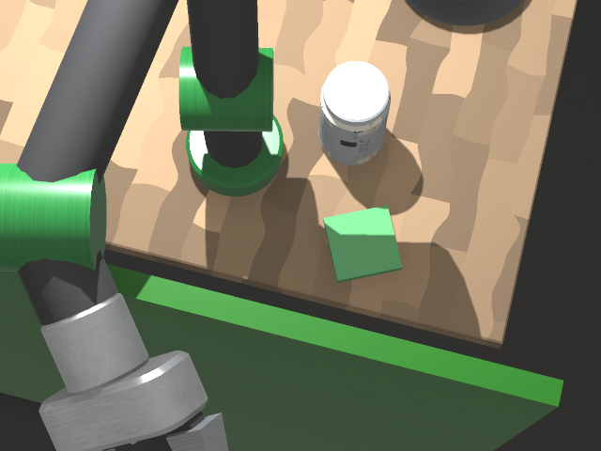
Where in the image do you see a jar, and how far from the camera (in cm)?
(353, 113), 121.8 cm

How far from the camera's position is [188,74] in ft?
3.728

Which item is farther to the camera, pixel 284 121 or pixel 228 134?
pixel 284 121

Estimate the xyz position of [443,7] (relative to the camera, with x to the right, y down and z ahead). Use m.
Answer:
(0.155, -0.236, 1.377)

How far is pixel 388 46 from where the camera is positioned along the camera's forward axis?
1.376 metres

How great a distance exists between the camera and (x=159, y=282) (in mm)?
956

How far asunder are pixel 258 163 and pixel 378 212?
13.4 cm

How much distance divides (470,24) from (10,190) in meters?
0.656

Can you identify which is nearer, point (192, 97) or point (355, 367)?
point (355, 367)

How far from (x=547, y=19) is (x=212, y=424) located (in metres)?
0.701

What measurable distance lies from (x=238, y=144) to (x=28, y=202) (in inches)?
15.52

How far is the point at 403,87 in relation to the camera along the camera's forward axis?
1.363 meters

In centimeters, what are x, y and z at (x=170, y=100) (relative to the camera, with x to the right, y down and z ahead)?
(-13.9, -13.4, 135.7)

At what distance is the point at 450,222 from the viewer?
1.322 metres

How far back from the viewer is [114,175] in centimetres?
133.4

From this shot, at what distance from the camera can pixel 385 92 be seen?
48.17 inches

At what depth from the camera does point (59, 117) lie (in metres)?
0.875
